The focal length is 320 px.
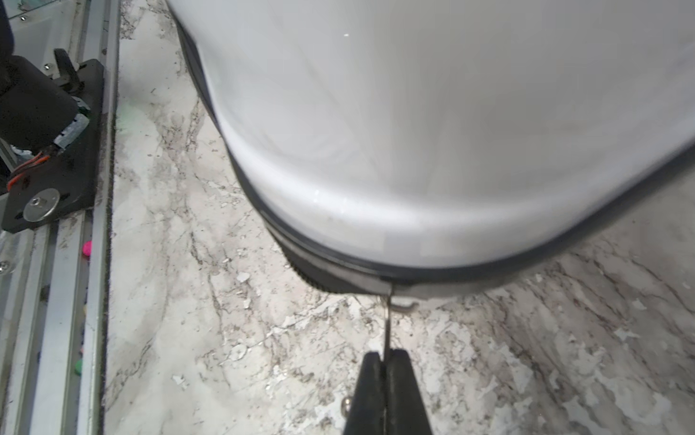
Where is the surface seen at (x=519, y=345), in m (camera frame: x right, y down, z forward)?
(0.100, 0.069, 0.183)

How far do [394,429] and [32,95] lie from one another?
394 millimetres

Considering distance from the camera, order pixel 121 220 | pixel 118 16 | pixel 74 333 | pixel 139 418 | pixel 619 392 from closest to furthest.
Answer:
pixel 619 392
pixel 139 418
pixel 74 333
pixel 121 220
pixel 118 16

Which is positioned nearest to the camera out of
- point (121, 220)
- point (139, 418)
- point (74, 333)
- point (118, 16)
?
point (139, 418)

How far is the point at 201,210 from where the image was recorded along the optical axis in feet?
0.899

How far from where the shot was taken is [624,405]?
0.529 feet

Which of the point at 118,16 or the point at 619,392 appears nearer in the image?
the point at 619,392

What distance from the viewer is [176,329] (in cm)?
23.6

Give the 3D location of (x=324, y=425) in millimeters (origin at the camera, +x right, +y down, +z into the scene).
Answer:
(-12, 108, 191)

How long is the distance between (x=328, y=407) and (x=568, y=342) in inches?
5.59

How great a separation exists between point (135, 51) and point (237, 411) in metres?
0.406

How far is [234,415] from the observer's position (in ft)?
0.672

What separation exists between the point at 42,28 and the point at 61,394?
19.08 inches

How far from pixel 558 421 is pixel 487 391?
0.036 meters

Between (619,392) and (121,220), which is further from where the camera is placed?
(121,220)

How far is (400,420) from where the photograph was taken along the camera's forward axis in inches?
2.84

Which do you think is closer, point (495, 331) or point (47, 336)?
point (495, 331)

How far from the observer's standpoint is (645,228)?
19.1 cm

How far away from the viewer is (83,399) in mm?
227

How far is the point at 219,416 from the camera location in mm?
206

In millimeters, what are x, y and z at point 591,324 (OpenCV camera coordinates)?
(142, 58, 178)

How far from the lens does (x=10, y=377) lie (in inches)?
9.63

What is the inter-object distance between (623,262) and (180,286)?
0.982 feet
